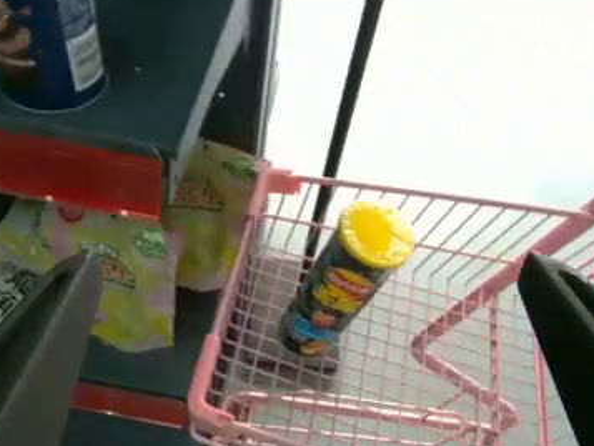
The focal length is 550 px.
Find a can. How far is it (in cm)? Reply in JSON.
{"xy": [37, 22], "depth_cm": 28.2}
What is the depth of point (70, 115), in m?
0.33
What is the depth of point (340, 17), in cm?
204.0
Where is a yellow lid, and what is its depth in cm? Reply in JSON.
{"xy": [376, 232], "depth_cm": 47.8}
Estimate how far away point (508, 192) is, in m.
1.74
